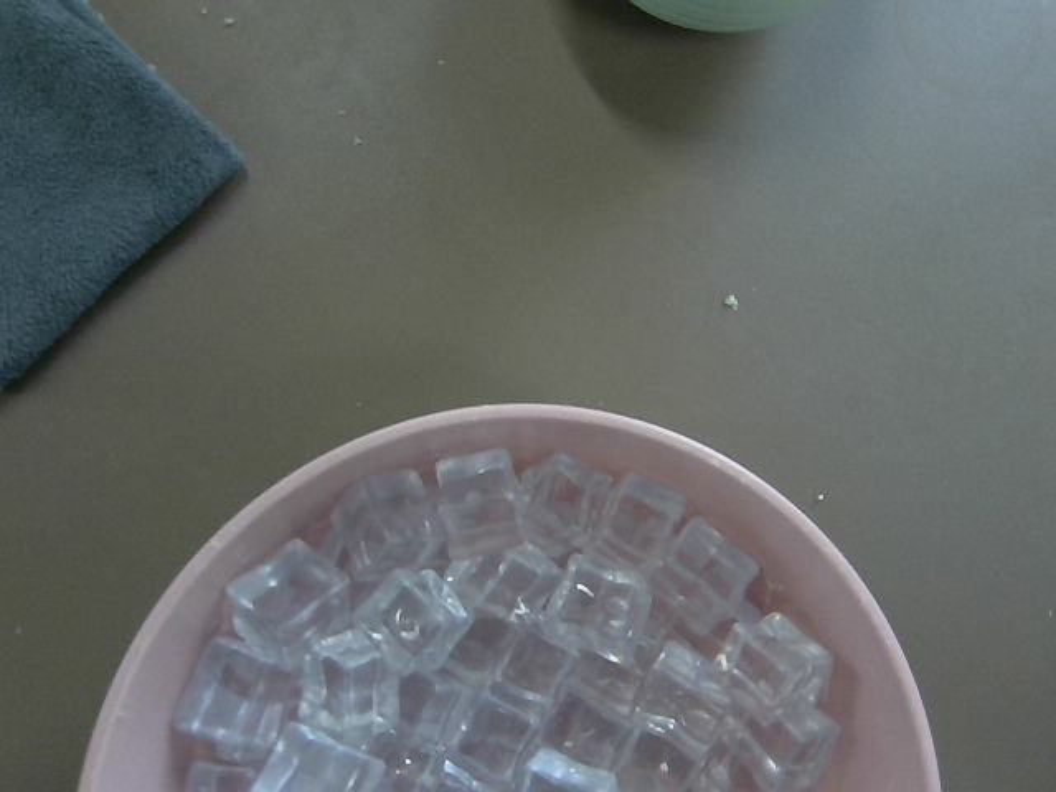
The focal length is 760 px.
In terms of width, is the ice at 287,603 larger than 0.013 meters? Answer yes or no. Yes
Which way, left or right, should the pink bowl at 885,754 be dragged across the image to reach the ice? Left
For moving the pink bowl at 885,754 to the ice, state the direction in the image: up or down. Up
